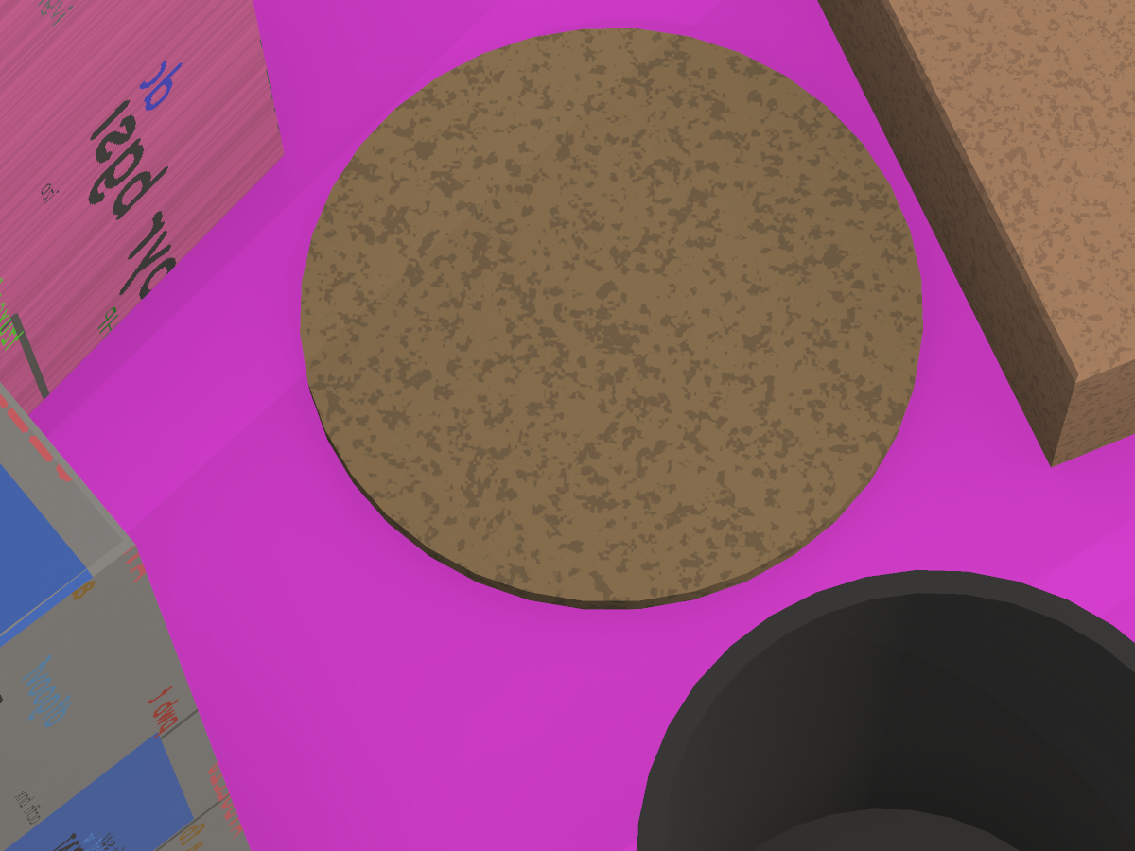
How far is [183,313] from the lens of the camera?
59.2 centimetres

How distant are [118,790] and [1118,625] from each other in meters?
0.20

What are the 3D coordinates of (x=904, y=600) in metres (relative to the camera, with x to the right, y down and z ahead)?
(0.042, 0.022, 0.465)

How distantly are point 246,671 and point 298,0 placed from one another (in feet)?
0.38

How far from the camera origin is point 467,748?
56.5cm

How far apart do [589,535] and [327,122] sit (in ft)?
0.28

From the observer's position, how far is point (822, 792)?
0.54 m

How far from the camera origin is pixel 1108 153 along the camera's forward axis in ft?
1.83

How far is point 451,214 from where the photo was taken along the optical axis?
592 millimetres

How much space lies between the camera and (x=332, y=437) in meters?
0.58

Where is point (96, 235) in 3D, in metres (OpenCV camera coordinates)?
(-0.071, -0.028, 0.561)

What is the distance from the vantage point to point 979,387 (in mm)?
585

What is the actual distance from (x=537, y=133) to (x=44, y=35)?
0.11m

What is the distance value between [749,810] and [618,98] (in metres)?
0.13

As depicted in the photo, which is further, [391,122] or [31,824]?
[391,122]

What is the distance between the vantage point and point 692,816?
1.628 ft

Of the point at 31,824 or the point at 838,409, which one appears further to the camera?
the point at 838,409

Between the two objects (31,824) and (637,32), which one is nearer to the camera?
(31,824)

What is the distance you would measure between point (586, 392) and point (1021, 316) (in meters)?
0.07

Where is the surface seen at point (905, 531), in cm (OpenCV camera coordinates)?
(5.2, 1.6, 57.6)

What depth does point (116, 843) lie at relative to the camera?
0.43 meters
